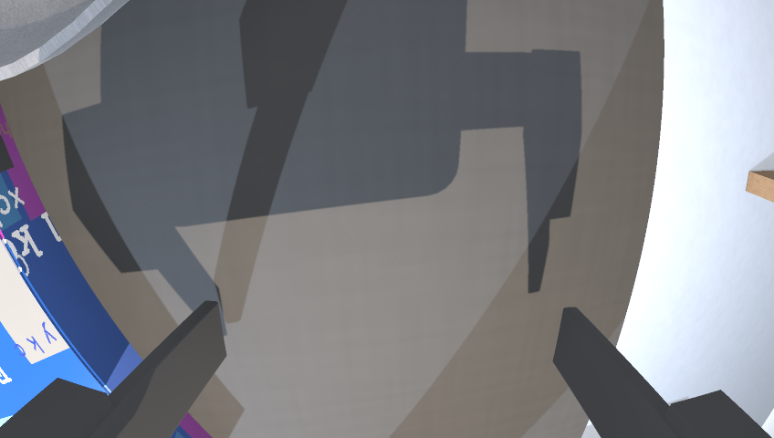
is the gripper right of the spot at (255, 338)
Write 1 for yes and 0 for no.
1
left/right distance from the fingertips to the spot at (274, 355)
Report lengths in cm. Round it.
Should be 4 cm left.
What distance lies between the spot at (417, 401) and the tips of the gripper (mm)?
Around 50 mm, I'd say.
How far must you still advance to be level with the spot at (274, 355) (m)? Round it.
0.01 m in the pointing direction.
